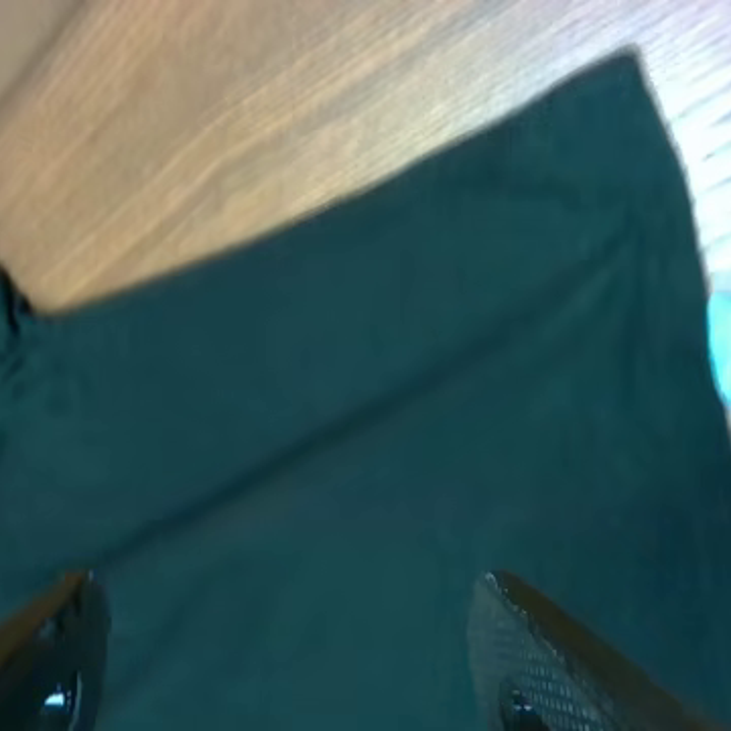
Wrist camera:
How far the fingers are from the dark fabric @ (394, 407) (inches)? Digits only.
9.7
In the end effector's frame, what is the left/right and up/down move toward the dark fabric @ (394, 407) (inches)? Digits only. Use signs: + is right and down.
2.1, 3.5
